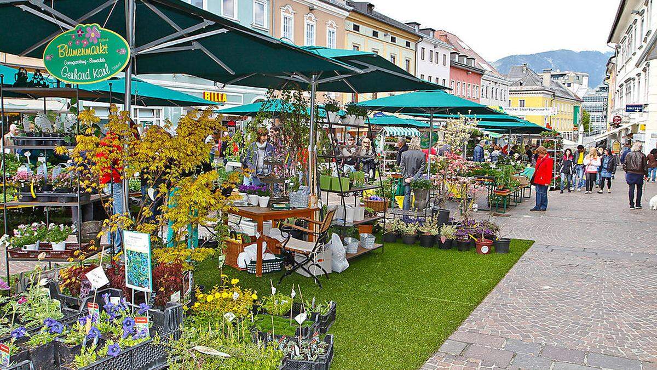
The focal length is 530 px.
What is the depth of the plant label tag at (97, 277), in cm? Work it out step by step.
Edge pixels: (92, 269), (102, 287)
Physical size ≈ 14.4 cm
Size in pixels = √((102 - 92)² + (287 - 269)²) = 21 px
Depth = focal length × physical size / size in pixels = 530 × 14.4 / 21 = 363.4 cm
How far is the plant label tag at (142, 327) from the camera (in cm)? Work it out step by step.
Edge pixels: (141, 316), (141, 337)
Physical size ≈ 13.5 cm
Size in pixels = 337 - 316 = 21 px
Depth = focal length × physical size / size in pixels = 530 × 13.5 / 21 = 340.7 cm
